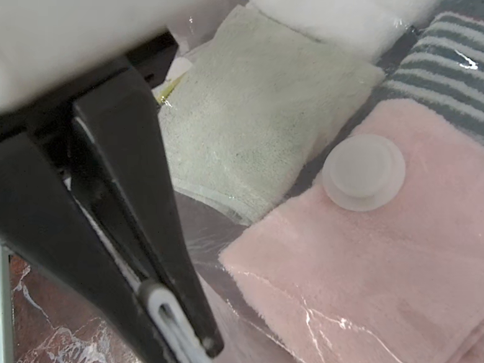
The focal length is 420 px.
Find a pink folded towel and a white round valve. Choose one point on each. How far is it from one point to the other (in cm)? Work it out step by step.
Pink folded towel: pixel (401, 298), depth ≈ 23.6 cm
White round valve: pixel (363, 171), depth ≈ 28.0 cm
Offset in the image plane ≈ 6.9 cm
Depth offset = 28.0 − 23.6 = 4.4 cm
Straight-line distance = √(offset in the image plane² + depth offset²) = √(6.9² + 4.4²) = 8.2 cm
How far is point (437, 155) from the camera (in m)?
0.275
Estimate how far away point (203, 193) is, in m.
0.331
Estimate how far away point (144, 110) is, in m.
0.111
